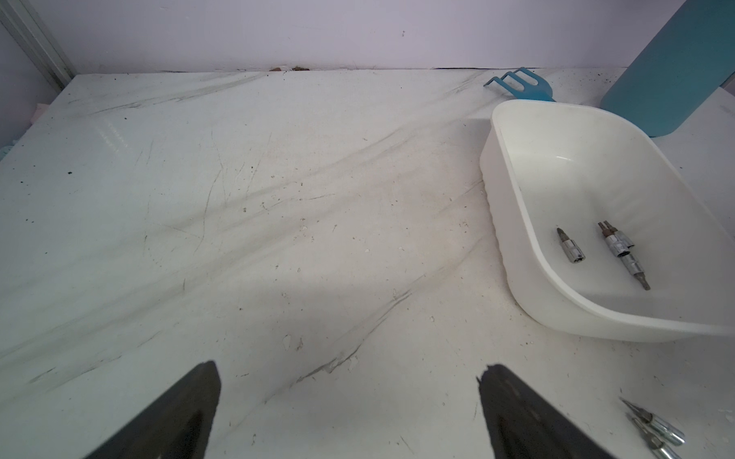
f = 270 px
deeper object, the point at column 86, row 354 vs the point at column 402, row 46 - The point at column 402, row 46.
deeper object, the point at column 197, row 274 vs the point at column 404, row 101 - The point at column 404, row 101.
deeper object, the point at column 184, row 142 vs the point at column 82, row 360 - The point at column 184, row 142.
3D distance between the point at column 402, row 46 and the point at column 233, row 333 - 46 cm.
the point at column 233, row 333 depth estimate - 22 cm.
